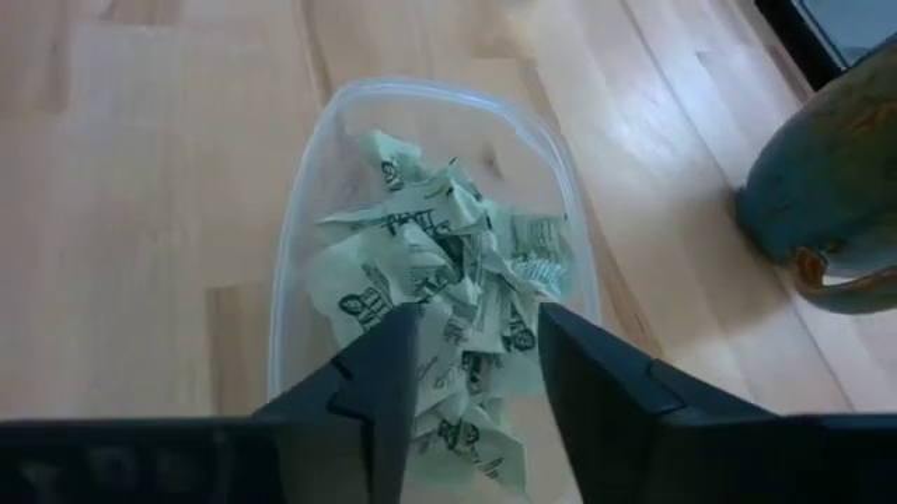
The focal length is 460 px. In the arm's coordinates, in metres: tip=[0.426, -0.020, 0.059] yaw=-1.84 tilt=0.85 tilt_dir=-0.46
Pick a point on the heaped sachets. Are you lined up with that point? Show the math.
Heaped sachets: at (442, 286)
Going straight down, the gripper lands at: (452, 366)
Error right in the picture ≈ -0.006 m
Error up in the picture ≈ 0.022 m
Picture right, in the arm's axes = (cos(yaw), sin(yaw)) = (cos(-1.84), sin(-1.84)) = (-0.266, -0.964)
Picture up, in the arm's axes = (-sin(yaw), cos(yaw)) = (0.964, -0.266)
Move = error right × picture right + error up × picture up = -0.006 × (-0.266, -0.964) + 0.022 × (0.964, -0.266) = (0.023, 0.000) m
Goal = tip + move = (0.426, -0.020) + (0.023, 0.000) = (0.449, -0.020) m
Distance to move = √(0.023² + 0.000²) = 0.023 m
Lined up (within 0.02 m)? 0.023 ≥ 0.02, so no
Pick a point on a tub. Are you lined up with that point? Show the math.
Tub: at (302, 210)
Going straight down, the gripper lands at: (452, 366)
Error right in the picture ≈ -0.056 m
Error up in the picture ≈ 0.064 m
Picture right, in the arm's axes = (cos(yaw), sin(yaw)) = (cos(-1.84), sin(-1.84)) = (-0.266, -0.964)
Picture up, in the arm's axes = (-sin(yaw), cos(yaw)) = (0.964, -0.266)
Move = error right × picture right + error up × picture up = -0.056 × (-0.266, -0.964) + 0.064 × (0.964, -0.266) = (0.077, 0.037) m
Goal = tip + move = (0.426, -0.020) + (0.077, 0.037) = (0.503, 0.017) m
Distance to move = √(0.077² + 0.037²) = 0.085 m
Lined up (within 0.02 m)? 0.085 ≥ 0.02, so no
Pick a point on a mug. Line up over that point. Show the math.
Mug: at (827, 184)
Going straight down, the gripper lands at: (452, 366)
Error right in the picture ≈ 0.161 m
Error up in the picture ≈ 0.081 m
Picture right, in the arm's axes = (cos(yaw), sin(yaw)) = (cos(-1.84), sin(-1.84)) = (-0.266, -0.964)
Picture up, in the arm's axes = (-sin(yaw), cos(yaw)) = (0.964, -0.266)
Move = error right × picture right + error up × picture up = 0.161 × (-0.266, -0.964) + 0.081 × (0.964, -0.266) = (0.035, -0.177) m
Goal = tip + move = (0.426, -0.020) + (0.035, -0.177) = (0.461, -0.197) m
Distance to move = √(0.035² + (-0.177)²) = 0.180 m
Already lined up (within 0.02 m)? 0.180 ≥ 0.02, so no
